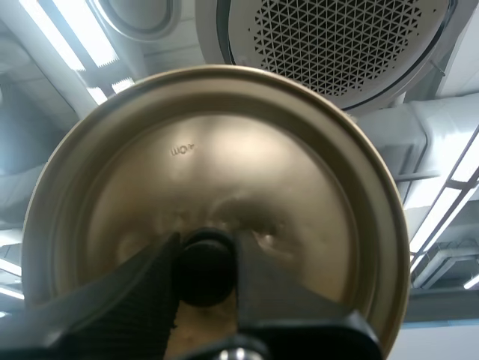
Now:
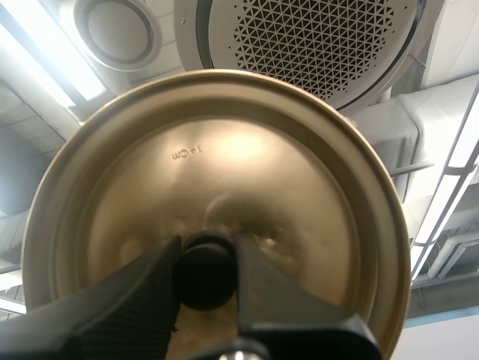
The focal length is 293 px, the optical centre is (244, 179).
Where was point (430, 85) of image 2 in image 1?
[445, 96]
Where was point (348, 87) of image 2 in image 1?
[363, 86]
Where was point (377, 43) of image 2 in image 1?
[400, 44]
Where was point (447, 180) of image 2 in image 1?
[448, 193]
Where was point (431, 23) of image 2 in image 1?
[458, 30]
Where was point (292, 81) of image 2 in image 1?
[307, 73]
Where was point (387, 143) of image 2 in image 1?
[392, 149]
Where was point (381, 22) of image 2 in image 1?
[407, 23]
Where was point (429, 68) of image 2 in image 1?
[447, 78]
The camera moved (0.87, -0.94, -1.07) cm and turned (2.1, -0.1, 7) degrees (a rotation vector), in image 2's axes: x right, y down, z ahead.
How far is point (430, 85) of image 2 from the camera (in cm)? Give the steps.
Same point in image 1: (445, 96)
Lens distortion: small
Corrected for the turn = (445, 96) rotated by (-2.1, 0.1, -7) degrees = (433, 84)
Disparity in x = 433 - 430 = 3 px, too small to triangulate
Depth: about 209.6 cm
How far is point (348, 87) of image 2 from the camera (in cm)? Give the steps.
Same point in image 1: (363, 86)
Lens distortion: small
Corrected for the turn = (363, 86) rotated by (-2.1, 0.1, -7) degrees = (351, 84)
Disparity in x = 351 - 348 = 3 px, too small to triangulate
Depth: about 129.3 cm
